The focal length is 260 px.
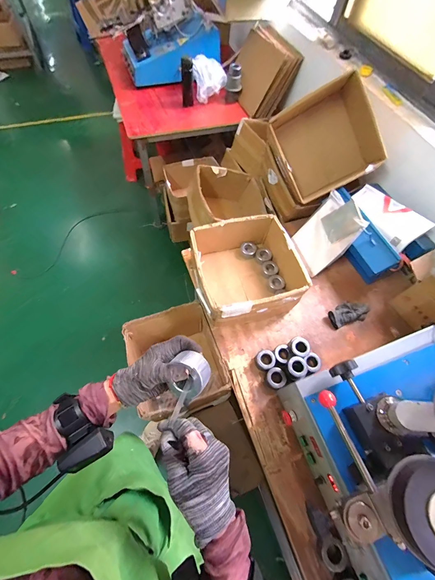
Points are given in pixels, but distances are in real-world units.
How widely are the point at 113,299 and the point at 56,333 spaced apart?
0.37 m

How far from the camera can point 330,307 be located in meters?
0.97

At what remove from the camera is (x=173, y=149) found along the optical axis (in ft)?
6.20

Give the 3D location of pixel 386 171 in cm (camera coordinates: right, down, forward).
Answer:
(65.6, -46.1, 100.9)

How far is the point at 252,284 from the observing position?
0.99 metres

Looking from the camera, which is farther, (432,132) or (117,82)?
(117,82)

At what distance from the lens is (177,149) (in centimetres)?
190.7

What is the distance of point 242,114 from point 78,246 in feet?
4.38

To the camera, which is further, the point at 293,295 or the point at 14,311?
the point at 14,311

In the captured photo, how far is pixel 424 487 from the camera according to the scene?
37.9 cm

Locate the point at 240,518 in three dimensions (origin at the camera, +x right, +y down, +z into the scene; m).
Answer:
(0.027, 0.272, 0.309)

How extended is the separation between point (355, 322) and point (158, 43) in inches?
72.04

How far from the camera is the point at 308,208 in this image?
103.8 cm

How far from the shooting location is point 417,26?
3.285 feet

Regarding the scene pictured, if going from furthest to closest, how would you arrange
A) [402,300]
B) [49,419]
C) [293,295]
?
[402,300], [293,295], [49,419]

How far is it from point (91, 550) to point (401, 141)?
50.81 inches

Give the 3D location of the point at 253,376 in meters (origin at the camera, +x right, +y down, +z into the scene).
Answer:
(0.116, 0.278, 0.834)

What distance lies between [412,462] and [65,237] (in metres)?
2.09

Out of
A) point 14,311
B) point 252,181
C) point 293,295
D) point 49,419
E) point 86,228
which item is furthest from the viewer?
point 86,228

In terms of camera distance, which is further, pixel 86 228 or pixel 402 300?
pixel 86 228

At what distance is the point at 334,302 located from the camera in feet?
3.20

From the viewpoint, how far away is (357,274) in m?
1.02

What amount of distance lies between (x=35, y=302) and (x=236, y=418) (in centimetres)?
138.1
